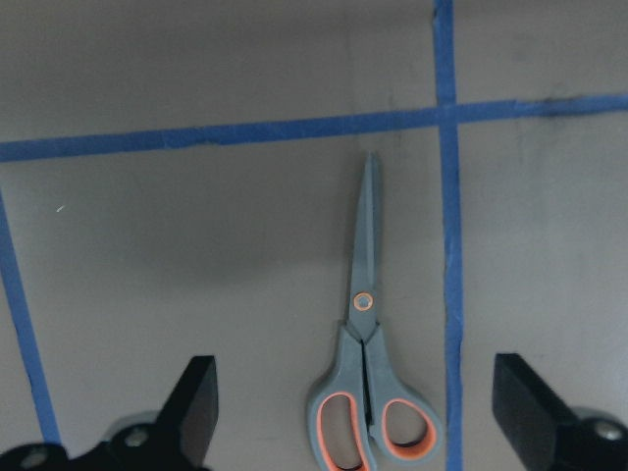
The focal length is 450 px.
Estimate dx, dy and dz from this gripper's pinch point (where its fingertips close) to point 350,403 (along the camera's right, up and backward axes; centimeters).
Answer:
(0.7, -4.1, -10.6)

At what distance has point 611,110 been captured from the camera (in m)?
0.237

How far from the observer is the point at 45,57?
0.744ft

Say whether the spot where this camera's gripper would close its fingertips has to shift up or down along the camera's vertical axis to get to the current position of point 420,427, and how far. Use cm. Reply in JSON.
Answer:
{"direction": "down", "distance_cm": 5.7}

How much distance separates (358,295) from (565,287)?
4.58 inches

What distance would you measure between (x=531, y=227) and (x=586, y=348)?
80mm

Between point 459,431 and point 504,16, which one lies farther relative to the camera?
point 459,431

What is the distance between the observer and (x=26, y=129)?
9.11 inches

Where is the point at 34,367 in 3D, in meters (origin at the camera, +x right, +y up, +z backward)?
(-0.159, -0.075, -0.253)

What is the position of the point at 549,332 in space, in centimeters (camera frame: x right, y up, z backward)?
(13.2, -5.6, -25.8)

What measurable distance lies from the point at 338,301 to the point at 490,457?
13.8 cm

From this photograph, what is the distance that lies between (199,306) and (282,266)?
0.169ft

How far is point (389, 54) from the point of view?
9.03 inches

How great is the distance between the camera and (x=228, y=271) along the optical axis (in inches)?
9.83

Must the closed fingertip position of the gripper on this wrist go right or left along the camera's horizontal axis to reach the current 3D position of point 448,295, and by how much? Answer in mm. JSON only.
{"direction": "right", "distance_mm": 62}

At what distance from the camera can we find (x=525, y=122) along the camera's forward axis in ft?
0.773

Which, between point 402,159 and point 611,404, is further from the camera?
point 611,404

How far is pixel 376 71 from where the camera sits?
9.07 inches

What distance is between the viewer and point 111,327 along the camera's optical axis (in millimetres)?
252

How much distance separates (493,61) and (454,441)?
215mm

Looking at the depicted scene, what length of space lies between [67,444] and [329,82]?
25.4cm

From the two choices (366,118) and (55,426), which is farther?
(55,426)

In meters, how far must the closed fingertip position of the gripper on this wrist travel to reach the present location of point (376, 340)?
0.095

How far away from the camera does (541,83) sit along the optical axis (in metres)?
0.234

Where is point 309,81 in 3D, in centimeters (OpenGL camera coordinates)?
(-0.4, 7.8, -23.1)
